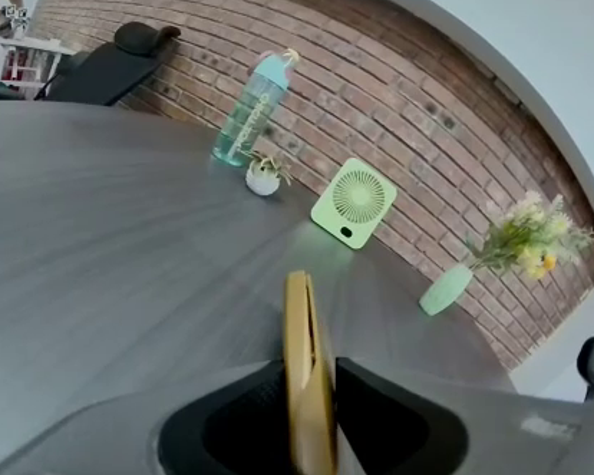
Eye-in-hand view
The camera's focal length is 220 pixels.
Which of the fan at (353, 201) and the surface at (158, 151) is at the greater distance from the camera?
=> I think the fan at (353, 201).
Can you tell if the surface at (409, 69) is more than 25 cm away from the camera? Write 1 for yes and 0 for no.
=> 1
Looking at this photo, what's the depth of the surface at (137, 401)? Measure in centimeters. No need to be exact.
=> Around 9 cm.
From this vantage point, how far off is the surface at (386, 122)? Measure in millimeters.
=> The surface at (386, 122) sits about 605 mm away.
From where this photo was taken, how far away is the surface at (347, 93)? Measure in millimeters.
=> The camera is 612 mm from the surface at (347, 93).
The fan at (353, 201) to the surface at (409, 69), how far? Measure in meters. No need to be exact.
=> It comes to 0.52 m.
